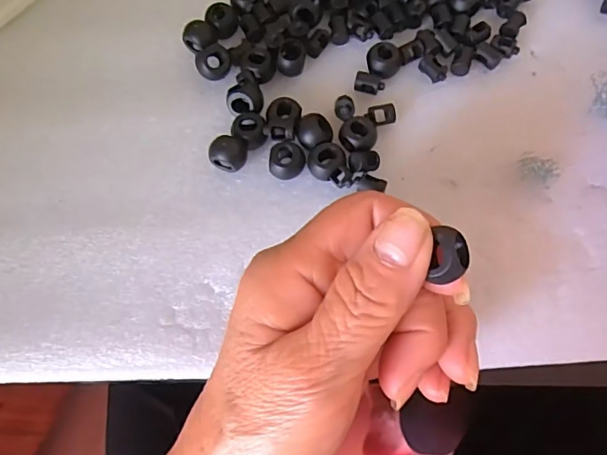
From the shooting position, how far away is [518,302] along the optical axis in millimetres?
214

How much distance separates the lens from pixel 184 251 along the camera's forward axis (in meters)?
0.225

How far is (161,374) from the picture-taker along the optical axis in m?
0.210

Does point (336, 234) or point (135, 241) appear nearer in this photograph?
point (336, 234)

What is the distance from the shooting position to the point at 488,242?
0.226 meters

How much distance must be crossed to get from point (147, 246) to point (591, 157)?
0.702 ft

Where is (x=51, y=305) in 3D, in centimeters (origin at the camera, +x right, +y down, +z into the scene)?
(-11.2, 3.5, 22.0)

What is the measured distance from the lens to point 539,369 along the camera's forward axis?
0.205 m

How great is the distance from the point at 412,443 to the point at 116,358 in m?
0.585

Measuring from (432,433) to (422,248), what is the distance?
60.6cm

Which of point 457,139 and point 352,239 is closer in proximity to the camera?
point 352,239

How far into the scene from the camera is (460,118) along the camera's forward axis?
245 mm

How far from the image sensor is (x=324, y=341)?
5.57 inches

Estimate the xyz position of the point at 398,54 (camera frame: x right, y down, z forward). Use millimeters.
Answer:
(47, -87, 248)

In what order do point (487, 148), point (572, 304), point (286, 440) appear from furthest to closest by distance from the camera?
point (487, 148), point (572, 304), point (286, 440)

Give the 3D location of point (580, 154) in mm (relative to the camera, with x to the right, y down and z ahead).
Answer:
(133, -35, 237)

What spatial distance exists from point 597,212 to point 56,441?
93.1cm

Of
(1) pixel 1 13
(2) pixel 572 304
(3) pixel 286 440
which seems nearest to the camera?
(3) pixel 286 440

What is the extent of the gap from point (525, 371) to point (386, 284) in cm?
10.1

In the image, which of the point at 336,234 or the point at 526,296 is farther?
the point at 526,296

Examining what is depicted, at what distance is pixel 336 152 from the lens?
0.746 ft

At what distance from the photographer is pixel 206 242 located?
8.93 inches

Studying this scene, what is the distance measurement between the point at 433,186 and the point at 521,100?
2.61 inches
